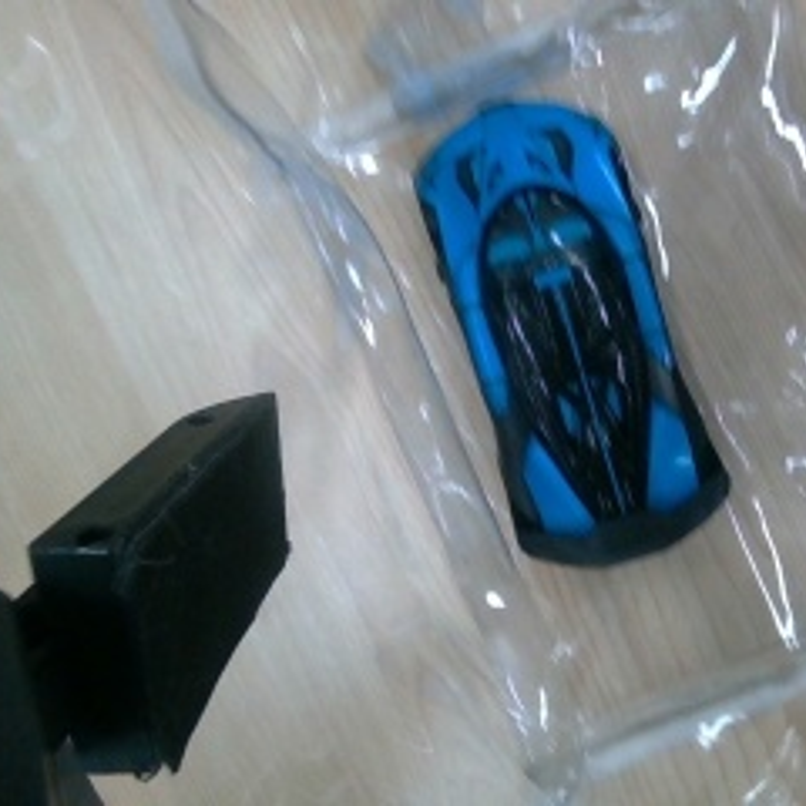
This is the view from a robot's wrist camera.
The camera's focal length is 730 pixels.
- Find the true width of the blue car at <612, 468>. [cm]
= 6.1
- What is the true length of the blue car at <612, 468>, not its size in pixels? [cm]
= 14.9
